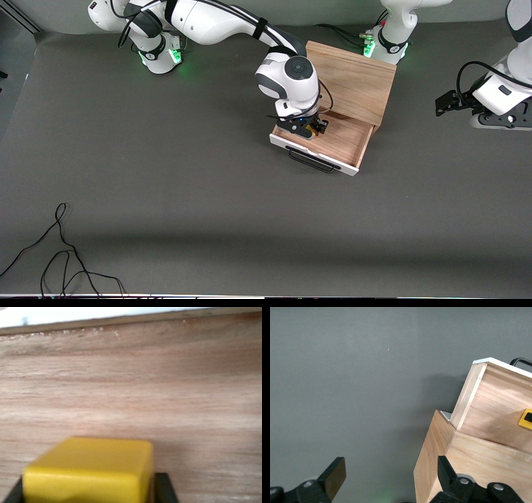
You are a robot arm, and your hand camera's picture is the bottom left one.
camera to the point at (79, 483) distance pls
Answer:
Around 11.7 cm.
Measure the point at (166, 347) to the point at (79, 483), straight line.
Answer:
Around 8.6 cm.
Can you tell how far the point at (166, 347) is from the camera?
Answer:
Around 16.4 cm.
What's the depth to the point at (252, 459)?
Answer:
Around 17.4 cm.
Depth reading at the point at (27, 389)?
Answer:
Around 17.2 cm.
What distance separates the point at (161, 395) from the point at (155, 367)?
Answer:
Around 1.6 cm.
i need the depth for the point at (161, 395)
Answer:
Around 16.9 cm.
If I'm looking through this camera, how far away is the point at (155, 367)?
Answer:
Around 16.6 cm.
